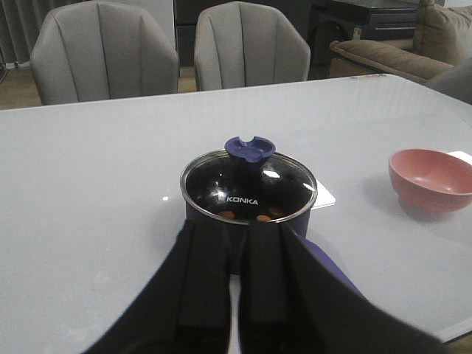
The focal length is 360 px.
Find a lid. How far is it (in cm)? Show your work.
Pixel: (259, 173)
Edges: (180, 183), (314, 178)
Size in the image = √((314 - 180)² + (183 - 178)²) = 134 px
Real size ≈ 16.8 cm
Distance = focal length × real size / size in the image = 360 × 16.8 / 134 = 45.1 cm
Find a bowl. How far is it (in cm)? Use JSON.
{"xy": [431, 180], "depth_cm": 59.4}
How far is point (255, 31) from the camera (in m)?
1.45
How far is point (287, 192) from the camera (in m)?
0.44
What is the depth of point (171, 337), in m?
0.07
